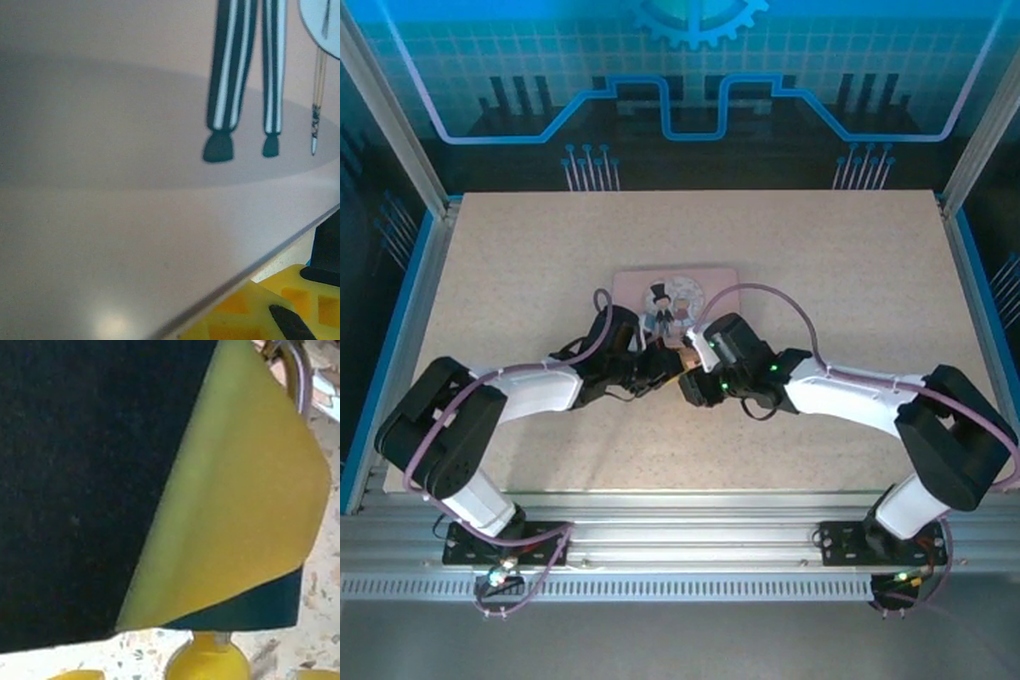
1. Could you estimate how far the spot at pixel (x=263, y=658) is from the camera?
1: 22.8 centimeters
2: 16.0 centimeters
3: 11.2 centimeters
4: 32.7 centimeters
2
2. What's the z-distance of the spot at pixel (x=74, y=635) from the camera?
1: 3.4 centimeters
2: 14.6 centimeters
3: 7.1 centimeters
3
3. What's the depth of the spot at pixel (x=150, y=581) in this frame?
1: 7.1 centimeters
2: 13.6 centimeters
1
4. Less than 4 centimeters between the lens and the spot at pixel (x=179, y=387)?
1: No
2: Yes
1
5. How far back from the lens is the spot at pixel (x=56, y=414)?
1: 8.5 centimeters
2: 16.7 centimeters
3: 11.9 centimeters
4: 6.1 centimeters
4
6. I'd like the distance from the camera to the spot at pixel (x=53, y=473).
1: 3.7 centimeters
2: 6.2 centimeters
2
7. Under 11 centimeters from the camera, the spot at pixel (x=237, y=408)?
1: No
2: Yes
2
